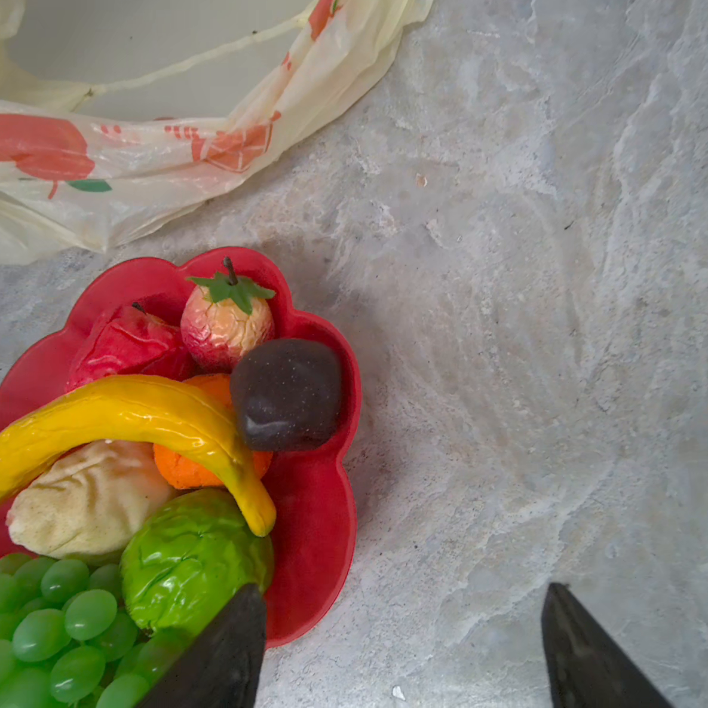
### If this photo were rotated 180 degrees, would the orange at pixel (183, 472) end up right of centre?
yes

### I want a half-size crop that includes the orange at pixel (183, 472). Which half do I discard, left or right?
right

